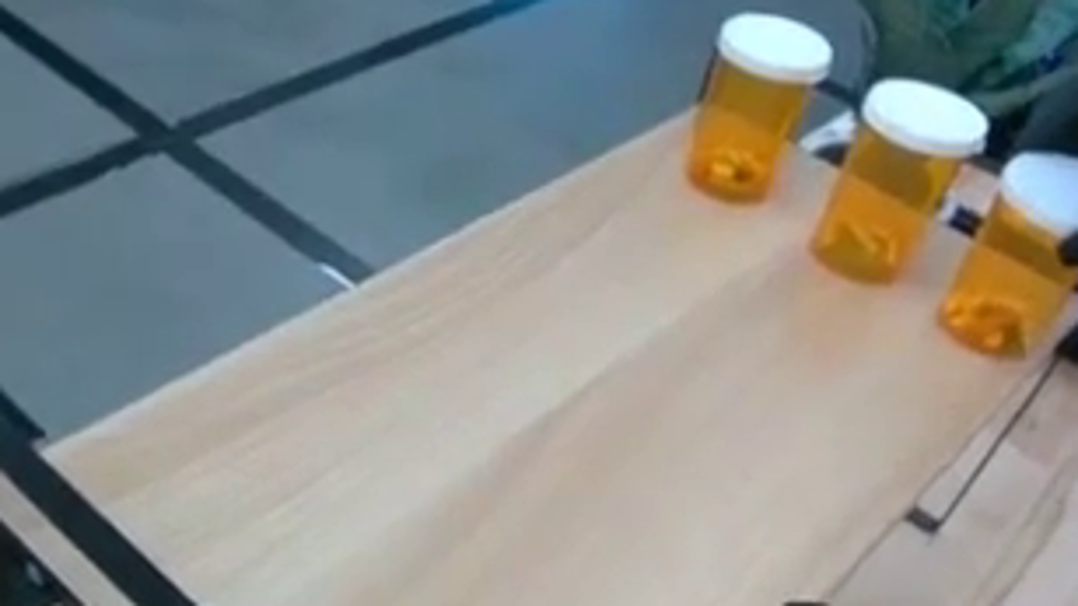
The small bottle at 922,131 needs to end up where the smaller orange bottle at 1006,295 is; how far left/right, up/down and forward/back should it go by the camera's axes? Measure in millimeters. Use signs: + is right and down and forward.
+35, +60, +7

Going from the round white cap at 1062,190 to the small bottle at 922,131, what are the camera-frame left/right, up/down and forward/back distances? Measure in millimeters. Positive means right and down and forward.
-42, -26, +18

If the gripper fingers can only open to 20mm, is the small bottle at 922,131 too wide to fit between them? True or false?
true

